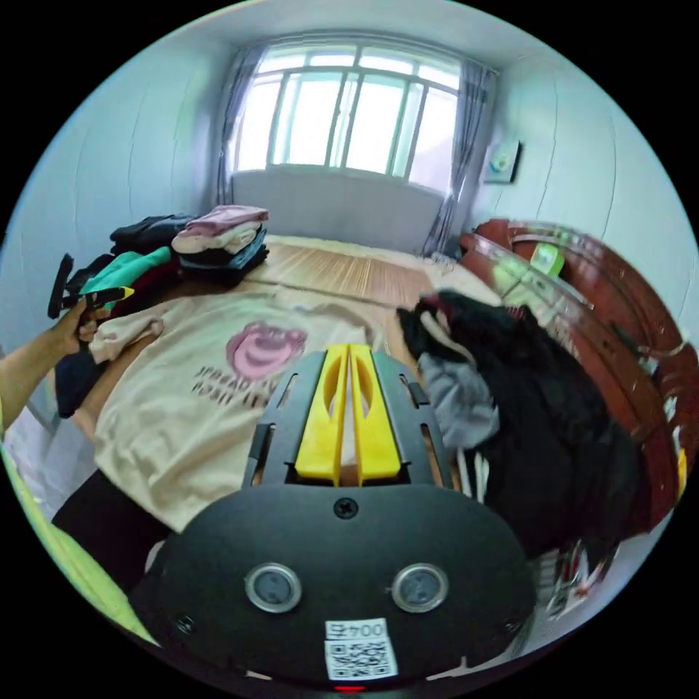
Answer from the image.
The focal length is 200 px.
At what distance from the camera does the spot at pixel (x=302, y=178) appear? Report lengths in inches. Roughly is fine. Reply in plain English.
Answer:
The camera is separated from the spot at pixel (x=302, y=178) by 64 inches.
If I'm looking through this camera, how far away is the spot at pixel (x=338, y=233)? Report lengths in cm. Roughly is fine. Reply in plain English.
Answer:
Measured from the camera, the spot at pixel (x=338, y=233) is 196 centimetres away.
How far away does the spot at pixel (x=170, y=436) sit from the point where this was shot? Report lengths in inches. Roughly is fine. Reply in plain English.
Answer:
The z-distance from the camera to the spot at pixel (x=170, y=436) is 11 inches.
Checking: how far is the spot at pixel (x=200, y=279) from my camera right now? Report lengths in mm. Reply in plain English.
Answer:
From the viewpoint of this photo, the spot at pixel (x=200, y=279) is 702 millimetres away.
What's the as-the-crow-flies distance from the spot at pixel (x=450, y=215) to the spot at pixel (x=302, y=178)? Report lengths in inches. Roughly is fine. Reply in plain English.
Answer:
The spot at pixel (x=302, y=178) lies at a distance from the spot at pixel (x=450, y=215) of about 62 inches.
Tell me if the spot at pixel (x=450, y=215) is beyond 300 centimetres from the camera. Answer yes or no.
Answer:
No
